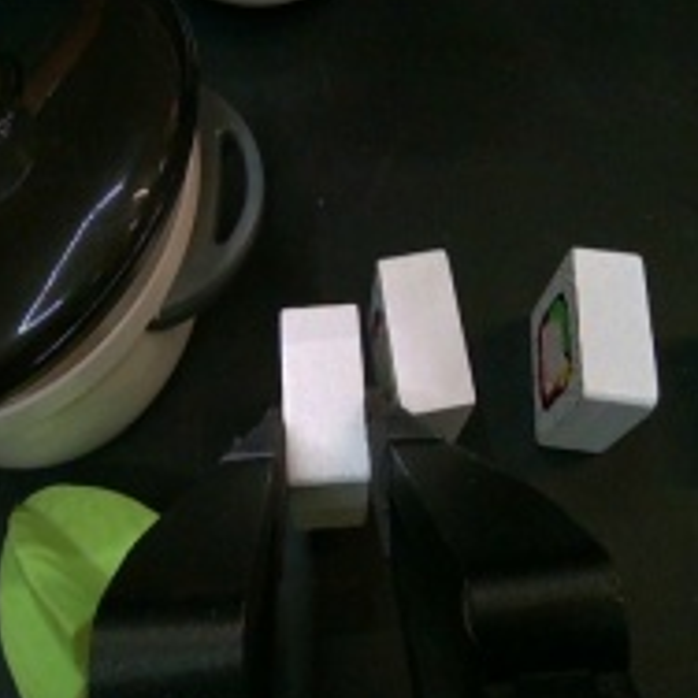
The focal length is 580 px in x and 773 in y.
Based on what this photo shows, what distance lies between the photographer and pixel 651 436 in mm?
195

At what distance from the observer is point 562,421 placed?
17.5 centimetres

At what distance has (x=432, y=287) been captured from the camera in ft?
0.560

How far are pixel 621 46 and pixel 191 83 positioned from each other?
18.9cm

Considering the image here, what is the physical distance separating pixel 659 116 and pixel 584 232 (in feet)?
0.178

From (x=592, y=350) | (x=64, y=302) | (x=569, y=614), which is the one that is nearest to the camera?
(x=569, y=614)

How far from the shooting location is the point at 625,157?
0.749 ft

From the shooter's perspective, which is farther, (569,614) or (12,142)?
(12,142)

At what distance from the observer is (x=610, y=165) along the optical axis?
22.7 centimetres

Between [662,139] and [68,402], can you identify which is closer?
[68,402]

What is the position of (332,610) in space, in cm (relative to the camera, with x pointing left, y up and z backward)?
(0.5, -5.8, -17.3)

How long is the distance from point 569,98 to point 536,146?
24mm

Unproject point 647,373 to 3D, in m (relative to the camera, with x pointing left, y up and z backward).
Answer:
(-0.081, -0.005, -0.162)

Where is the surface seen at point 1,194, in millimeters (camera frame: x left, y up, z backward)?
(80, 27, -129)

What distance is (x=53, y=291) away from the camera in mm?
123

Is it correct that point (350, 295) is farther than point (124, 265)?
Yes

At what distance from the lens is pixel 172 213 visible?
0.452ft

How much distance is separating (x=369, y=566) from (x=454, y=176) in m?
0.113

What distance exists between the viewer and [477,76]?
23.7 centimetres

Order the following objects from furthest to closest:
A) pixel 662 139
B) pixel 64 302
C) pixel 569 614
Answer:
1. pixel 662 139
2. pixel 64 302
3. pixel 569 614

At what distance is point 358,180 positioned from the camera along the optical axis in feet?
0.719

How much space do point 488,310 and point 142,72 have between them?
0.413ft
